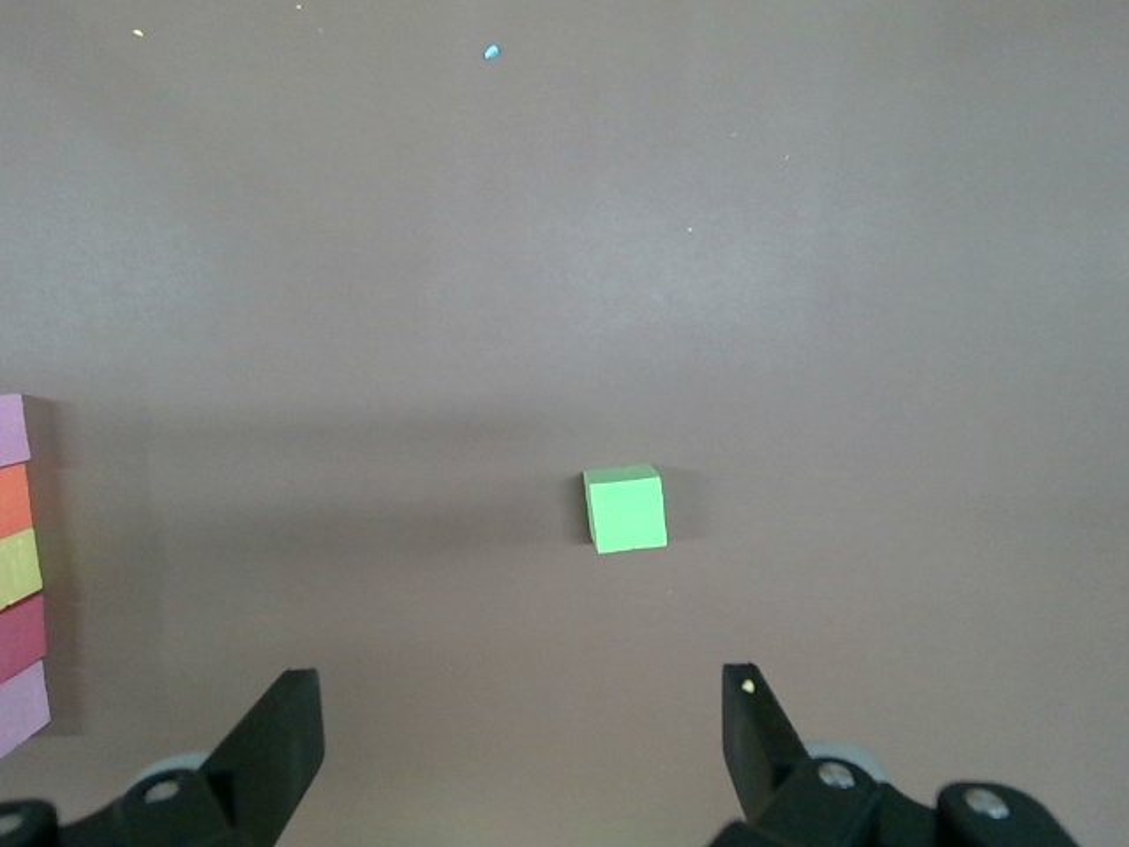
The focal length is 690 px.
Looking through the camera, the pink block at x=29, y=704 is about 61 cm away.
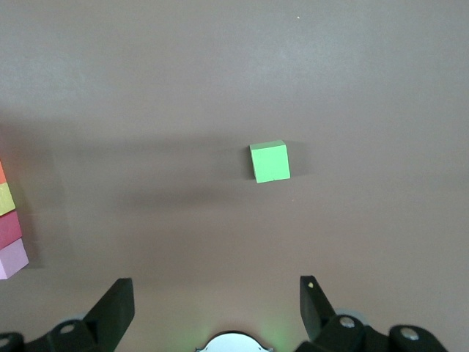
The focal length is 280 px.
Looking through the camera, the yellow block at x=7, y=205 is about 57 cm away.
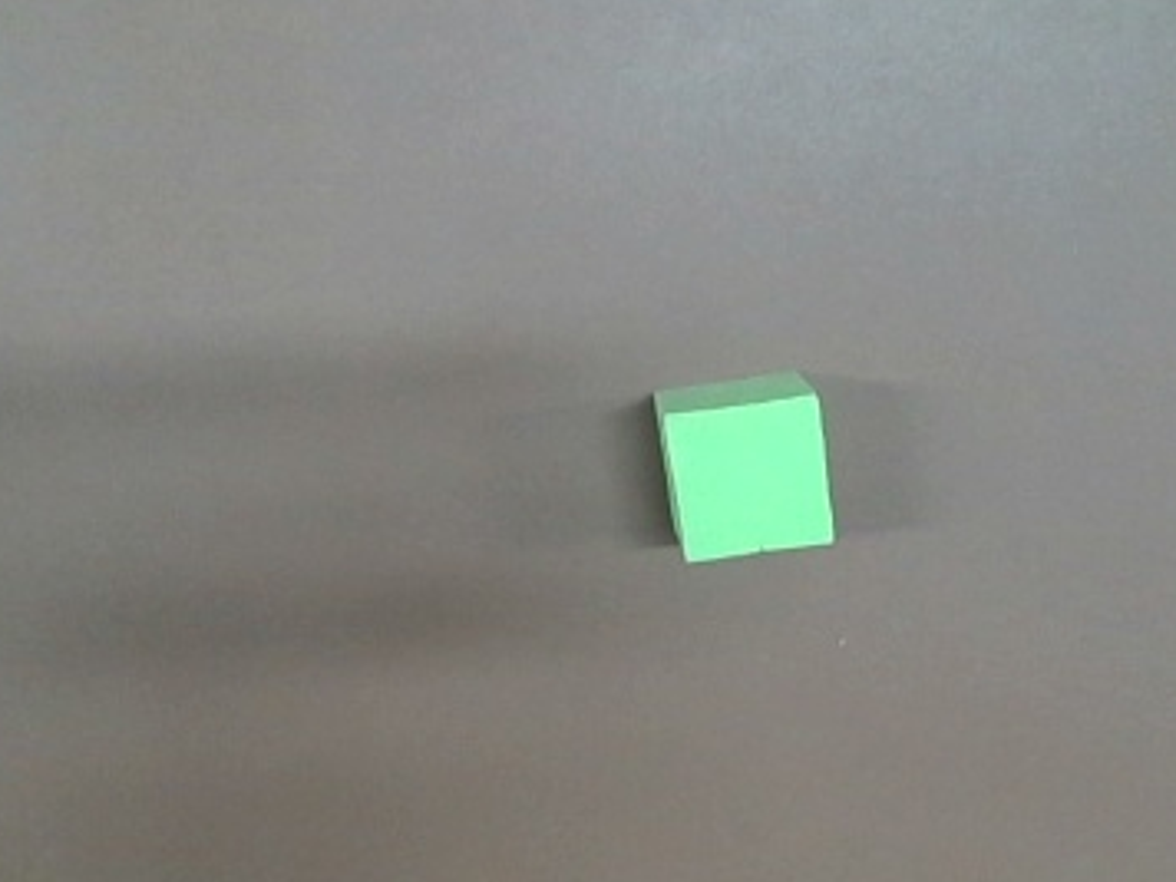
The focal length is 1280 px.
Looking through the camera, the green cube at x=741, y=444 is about 49 cm away.
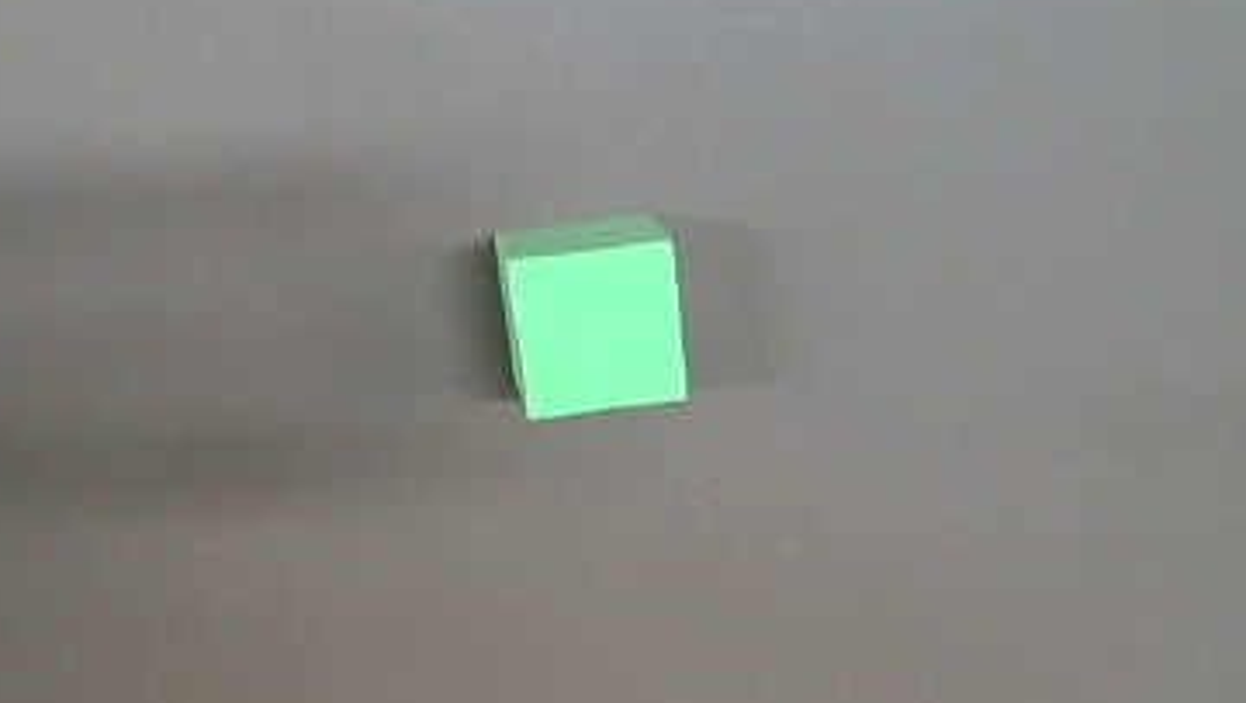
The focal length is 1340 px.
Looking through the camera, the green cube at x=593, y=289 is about 48 cm away.
